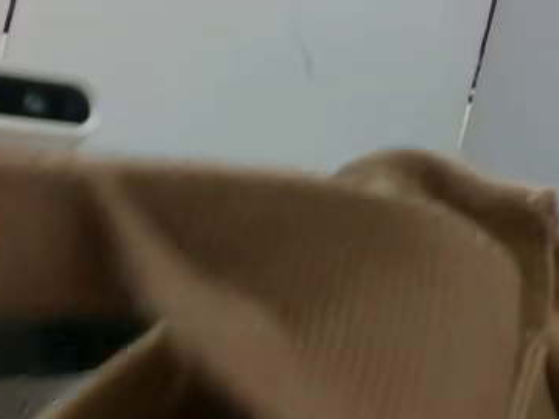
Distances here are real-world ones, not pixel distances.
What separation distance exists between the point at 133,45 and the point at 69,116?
1.443ft

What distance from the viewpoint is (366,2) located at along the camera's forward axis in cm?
84.9

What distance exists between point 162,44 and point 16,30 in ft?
0.375

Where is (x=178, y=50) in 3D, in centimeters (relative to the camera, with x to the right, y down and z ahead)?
(-8.4, -13.3, 80.2)

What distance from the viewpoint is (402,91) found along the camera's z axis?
868mm

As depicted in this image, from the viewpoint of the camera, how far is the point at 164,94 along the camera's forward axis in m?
0.801

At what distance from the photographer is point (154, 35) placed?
795 mm

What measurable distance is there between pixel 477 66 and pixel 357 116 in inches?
5.05

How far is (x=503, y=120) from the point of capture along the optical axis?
0.836m

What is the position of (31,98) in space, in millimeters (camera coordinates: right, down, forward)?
(-90, -40, 353)

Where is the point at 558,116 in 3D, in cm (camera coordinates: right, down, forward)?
(23.2, -7.8, 77.6)

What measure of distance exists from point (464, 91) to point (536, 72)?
0.089 m

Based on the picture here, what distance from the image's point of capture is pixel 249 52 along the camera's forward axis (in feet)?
2.692

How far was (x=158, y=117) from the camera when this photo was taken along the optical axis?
0.802 m

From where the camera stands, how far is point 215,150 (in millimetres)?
820

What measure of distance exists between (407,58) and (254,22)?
0.148m

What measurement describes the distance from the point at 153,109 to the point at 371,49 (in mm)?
206

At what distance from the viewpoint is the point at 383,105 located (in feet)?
2.832
